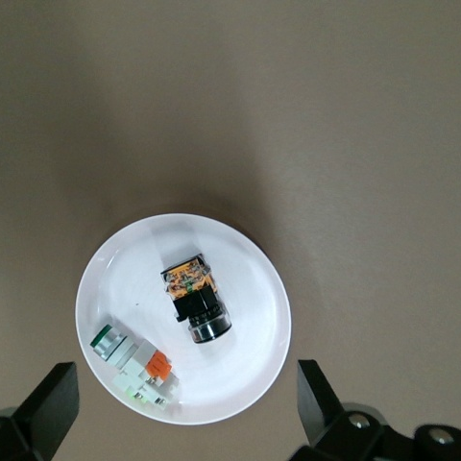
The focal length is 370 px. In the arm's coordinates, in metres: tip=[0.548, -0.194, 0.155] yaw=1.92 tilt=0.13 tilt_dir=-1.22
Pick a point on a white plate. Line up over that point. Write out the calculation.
White plate: at (225, 374)
Where the gripper would land: (220, 280)
Offset right in the image ≈ 0.003 m
Offset up in the image ≈ -0.083 m
Image right, in the arm's axes = (cos(yaw), sin(yaw)) = (cos(1.92), sin(1.92)) = (-0.342, 0.940)
Image up, in the arm's axes = (-sin(yaw), cos(yaw)) = (-0.940, -0.342)
Move = offset right · image right + offset up · image up = 0.003 · (-0.342, 0.940) + (-0.083) · (-0.940, -0.342) = (0.077, 0.031) m
New position = tip + move = (0.548, -0.194) + (0.077, 0.031) = (0.625, -0.163) m
Distance to move = √(0.077² + 0.031²) = 0.083 m
Lined up already (within 0.02 m)? 0.083 ≥ 0.02, so no
